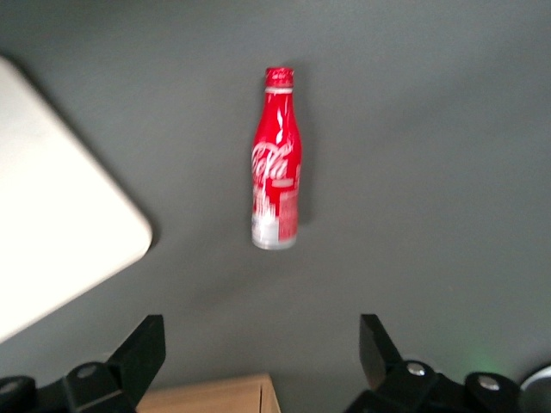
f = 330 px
dist the spot at [56, 163] to the spot at [429, 222] (metres): 0.448
depth reading for the spot at [56, 163] (metres): 0.367
farther object (the spot at [516, 287] | the spot at [275, 70]): spot at [516, 287]
